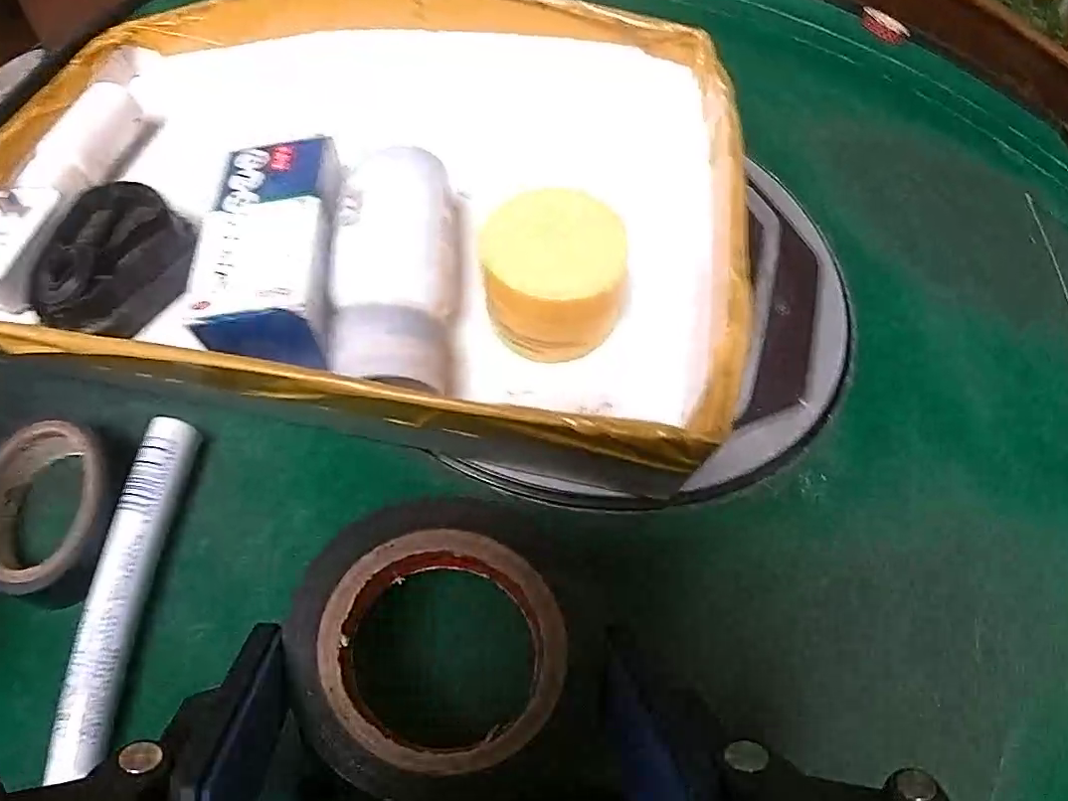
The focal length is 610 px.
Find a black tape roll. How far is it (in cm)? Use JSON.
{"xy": [532, 754], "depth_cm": 10.9}
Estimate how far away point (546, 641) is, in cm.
11.6
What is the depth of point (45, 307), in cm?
16.9
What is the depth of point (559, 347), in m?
0.164
